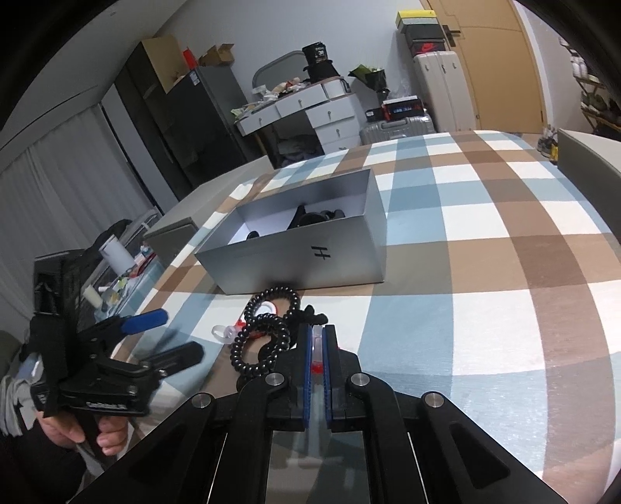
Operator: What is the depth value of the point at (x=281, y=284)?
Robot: 0.224 meters
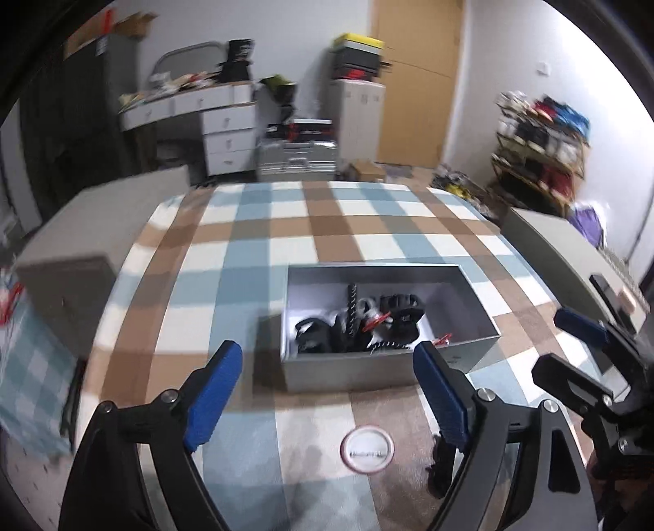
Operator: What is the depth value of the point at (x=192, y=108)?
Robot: 1.111 meters
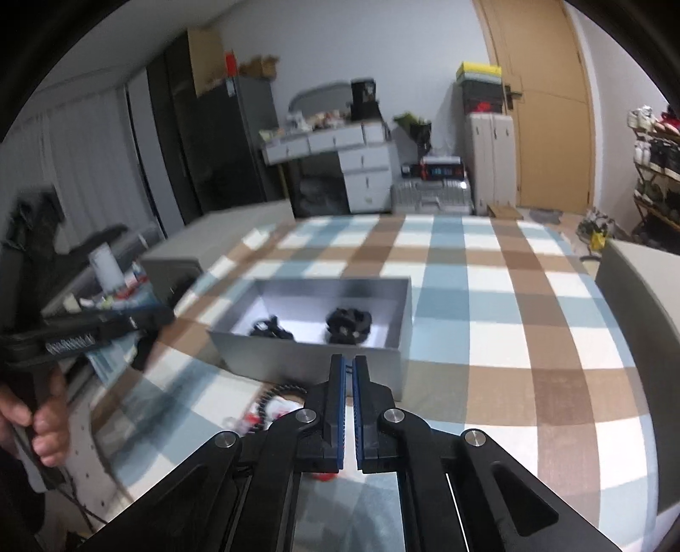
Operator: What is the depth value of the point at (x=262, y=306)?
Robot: 0.310 meters
